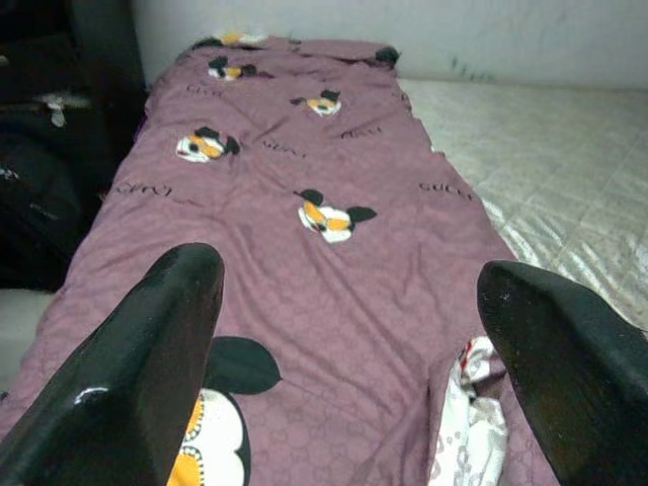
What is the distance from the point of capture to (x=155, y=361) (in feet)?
0.208

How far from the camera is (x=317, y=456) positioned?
14.23 inches

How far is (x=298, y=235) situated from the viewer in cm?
60.0

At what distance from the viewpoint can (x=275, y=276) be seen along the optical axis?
53.3 centimetres

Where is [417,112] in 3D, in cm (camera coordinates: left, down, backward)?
(-24.1, -34.2, -108.2)

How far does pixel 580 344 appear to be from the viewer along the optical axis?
0.065m

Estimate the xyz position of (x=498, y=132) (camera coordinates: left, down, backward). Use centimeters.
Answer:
(-43.1, -27.7, -102.6)

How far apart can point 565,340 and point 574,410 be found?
1.1 cm

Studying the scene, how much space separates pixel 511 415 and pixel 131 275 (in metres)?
0.447

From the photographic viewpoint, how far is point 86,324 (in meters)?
0.458

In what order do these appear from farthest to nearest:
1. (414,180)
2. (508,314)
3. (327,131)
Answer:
(327,131)
(414,180)
(508,314)

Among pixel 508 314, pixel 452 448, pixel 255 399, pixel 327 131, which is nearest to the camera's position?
pixel 508 314

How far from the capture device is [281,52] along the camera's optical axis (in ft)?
3.743

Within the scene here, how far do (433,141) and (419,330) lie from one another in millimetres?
589

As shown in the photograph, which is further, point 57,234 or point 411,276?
point 57,234

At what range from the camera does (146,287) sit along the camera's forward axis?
0.251ft

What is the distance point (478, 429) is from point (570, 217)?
559 mm

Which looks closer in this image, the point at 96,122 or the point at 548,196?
the point at 548,196

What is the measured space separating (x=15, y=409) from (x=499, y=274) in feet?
1.554

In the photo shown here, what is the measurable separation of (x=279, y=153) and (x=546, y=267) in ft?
1.643

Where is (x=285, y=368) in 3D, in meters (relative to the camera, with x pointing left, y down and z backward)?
(0.042, 0.130, -0.429)

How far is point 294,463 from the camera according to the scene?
357 millimetres

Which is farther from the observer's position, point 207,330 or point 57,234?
point 57,234
